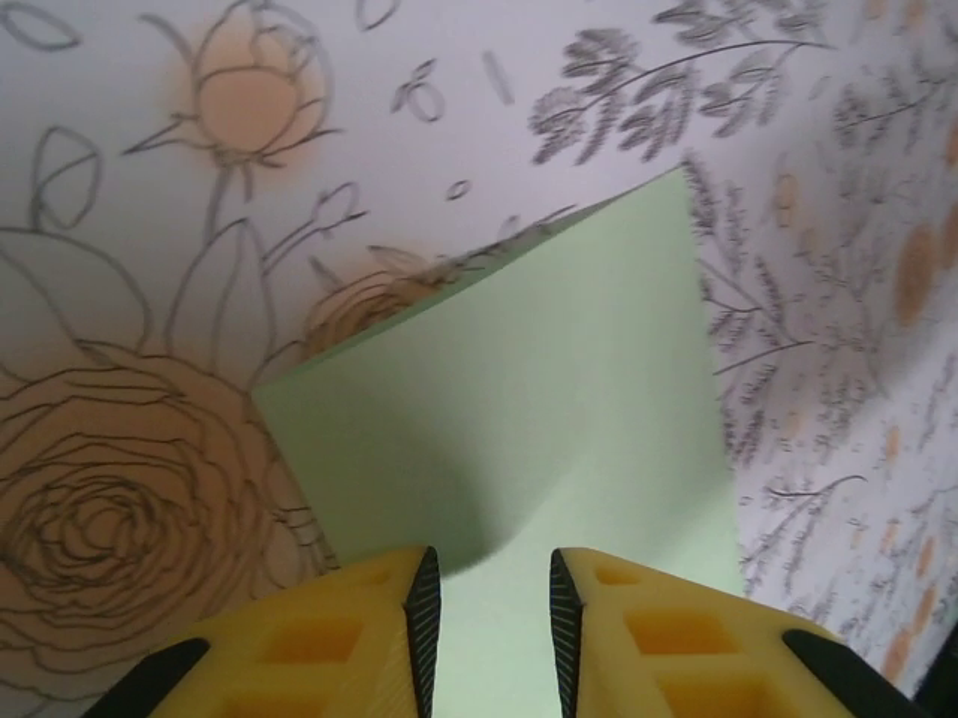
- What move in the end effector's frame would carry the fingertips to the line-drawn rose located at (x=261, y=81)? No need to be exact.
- The gripper should go 3 cm to the left, 7 cm up and 1 cm forward.
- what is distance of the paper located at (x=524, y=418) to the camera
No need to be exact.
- About 11 cm from the camera.
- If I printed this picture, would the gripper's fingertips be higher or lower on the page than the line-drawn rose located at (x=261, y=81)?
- In the picture, the gripper's fingertips appear lower than the line-drawn rose located at (x=261, y=81).
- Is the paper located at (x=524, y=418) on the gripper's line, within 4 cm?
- yes
